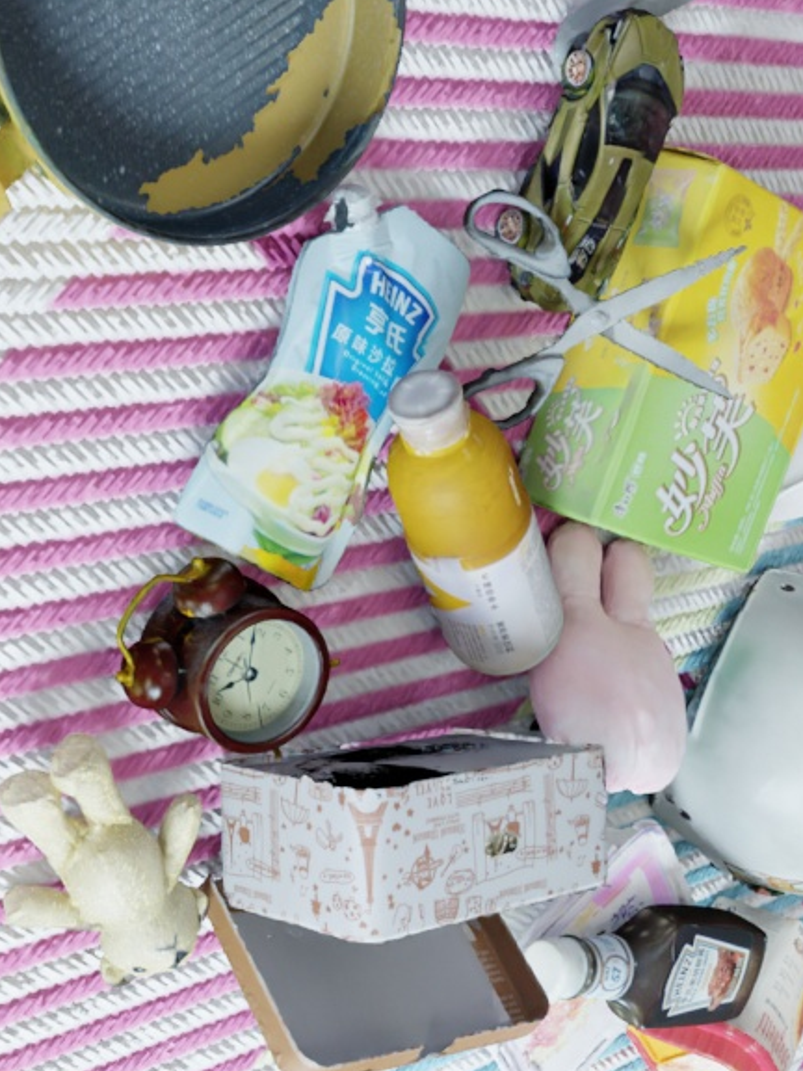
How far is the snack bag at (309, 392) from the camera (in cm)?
82.8
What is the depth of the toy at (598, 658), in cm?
100.1
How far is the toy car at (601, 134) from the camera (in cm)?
88.1
